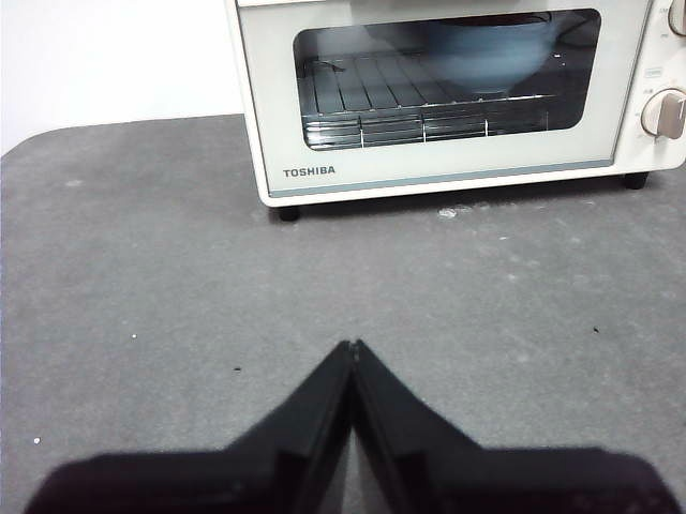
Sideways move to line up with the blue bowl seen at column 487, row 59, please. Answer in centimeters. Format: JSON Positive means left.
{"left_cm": -9.8}
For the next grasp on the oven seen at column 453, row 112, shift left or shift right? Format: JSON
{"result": "right"}
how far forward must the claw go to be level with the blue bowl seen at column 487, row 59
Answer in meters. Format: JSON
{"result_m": 0.281}
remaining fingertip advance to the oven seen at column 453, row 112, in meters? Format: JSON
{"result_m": 0.289}
